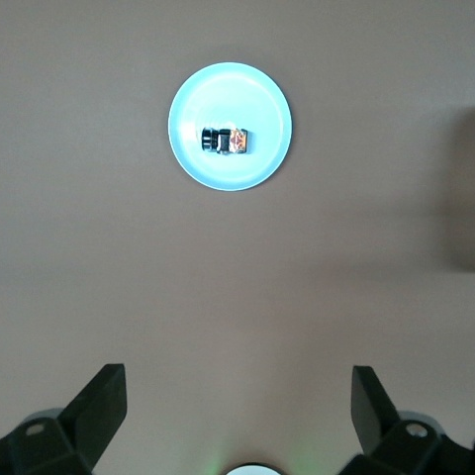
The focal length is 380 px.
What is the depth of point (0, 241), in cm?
64.4
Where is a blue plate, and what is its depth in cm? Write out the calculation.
Location: (226, 94)
Opposite edges: (230, 62), (230, 190)
Apparent size = 190 - 62 = 128 px
Actual size ≈ 18.6 cm
Depth = focal length * actual size / apparent size = 380 * 18.6 / 128 = 55.2 cm
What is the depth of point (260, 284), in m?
0.638
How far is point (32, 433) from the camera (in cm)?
10.3
